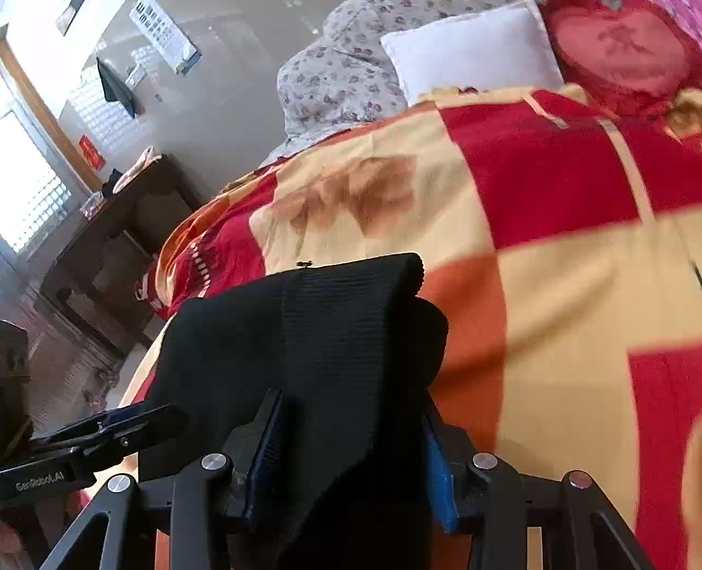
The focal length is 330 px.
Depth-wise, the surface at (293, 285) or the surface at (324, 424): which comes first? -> surface at (324, 424)
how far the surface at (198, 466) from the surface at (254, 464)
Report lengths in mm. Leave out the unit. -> 15
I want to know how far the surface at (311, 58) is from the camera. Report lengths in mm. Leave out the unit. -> 817
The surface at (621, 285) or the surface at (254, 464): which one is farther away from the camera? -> surface at (621, 285)
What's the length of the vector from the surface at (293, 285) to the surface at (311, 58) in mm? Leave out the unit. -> 972
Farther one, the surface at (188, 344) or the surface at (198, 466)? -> surface at (188, 344)
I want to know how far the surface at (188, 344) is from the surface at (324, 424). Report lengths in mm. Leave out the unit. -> 117
